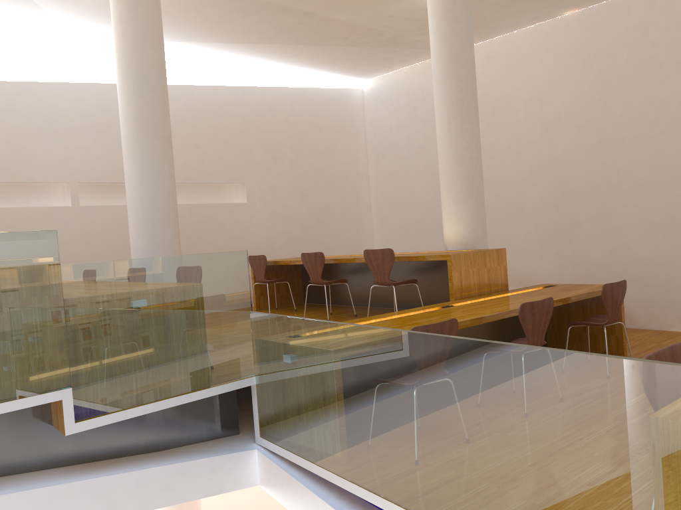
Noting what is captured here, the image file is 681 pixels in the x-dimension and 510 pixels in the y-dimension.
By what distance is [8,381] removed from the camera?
2.67m

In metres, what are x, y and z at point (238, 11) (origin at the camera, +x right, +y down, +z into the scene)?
(-1.06, -2.52, 6.10)

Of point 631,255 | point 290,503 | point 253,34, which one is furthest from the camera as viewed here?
point 253,34

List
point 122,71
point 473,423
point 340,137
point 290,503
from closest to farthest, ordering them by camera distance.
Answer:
point 473,423 < point 290,503 < point 122,71 < point 340,137

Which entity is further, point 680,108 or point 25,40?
point 25,40

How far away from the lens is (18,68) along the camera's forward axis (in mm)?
6244

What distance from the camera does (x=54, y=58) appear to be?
647cm

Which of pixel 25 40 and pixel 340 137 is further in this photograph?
pixel 340 137

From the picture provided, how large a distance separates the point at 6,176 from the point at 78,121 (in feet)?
3.18

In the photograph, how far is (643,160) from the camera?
6047 mm

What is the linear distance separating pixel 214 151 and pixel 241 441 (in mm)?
4713

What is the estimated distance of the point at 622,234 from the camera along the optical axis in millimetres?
6267

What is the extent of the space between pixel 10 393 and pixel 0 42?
16.2 ft

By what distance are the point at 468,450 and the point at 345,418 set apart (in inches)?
31.1

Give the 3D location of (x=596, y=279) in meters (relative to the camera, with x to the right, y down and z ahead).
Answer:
(2.83, 0.28, 6.52)

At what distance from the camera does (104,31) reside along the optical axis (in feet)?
20.9

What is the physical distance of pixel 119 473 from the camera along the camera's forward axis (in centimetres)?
299

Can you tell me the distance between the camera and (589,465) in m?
1.78

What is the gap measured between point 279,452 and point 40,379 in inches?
53.4

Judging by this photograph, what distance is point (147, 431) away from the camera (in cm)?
337

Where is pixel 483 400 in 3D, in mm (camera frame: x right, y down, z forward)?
(511, 518, 2103)

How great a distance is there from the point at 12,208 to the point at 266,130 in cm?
332

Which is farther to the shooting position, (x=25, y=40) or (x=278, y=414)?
(x=25, y=40)
